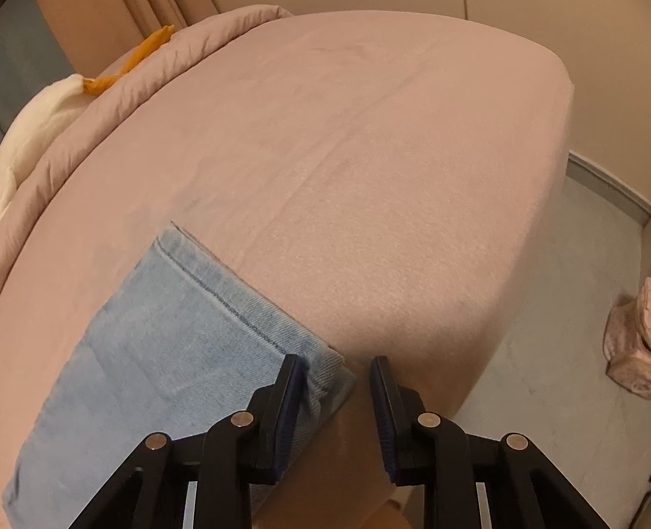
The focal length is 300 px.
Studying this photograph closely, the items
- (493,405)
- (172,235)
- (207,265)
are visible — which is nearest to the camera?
(207,265)

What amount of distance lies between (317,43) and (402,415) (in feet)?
1.341

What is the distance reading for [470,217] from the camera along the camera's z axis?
0.134 m

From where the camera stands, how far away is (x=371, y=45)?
267 mm

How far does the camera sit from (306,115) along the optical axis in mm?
208

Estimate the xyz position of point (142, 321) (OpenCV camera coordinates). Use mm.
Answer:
(-105, 30, 144)

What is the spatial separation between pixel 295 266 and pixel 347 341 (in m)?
0.045

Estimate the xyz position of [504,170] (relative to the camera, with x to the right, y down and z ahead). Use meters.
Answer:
(0.103, -0.058, 0.145)

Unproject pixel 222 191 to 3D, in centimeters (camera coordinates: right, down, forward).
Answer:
(-6.8, -4.9, 18.4)

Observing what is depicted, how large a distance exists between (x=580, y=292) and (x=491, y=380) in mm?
341

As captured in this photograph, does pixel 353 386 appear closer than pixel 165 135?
Yes

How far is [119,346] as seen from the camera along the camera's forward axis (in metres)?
0.141

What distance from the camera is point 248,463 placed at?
0.203 ft

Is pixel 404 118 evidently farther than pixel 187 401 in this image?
Yes

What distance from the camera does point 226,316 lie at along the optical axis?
0.437 feet

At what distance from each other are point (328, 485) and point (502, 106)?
0.266m

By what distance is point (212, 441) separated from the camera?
65 millimetres

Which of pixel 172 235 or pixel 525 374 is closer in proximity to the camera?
pixel 172 235

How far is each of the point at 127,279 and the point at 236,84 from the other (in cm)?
25.7

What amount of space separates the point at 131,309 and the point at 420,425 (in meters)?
0.167

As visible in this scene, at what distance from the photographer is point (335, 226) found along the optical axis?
14.8cm

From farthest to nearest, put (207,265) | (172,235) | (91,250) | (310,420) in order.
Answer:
(91,250), (172,235), (207,265), (310,420)

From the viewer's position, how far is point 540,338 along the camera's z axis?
0.510 m
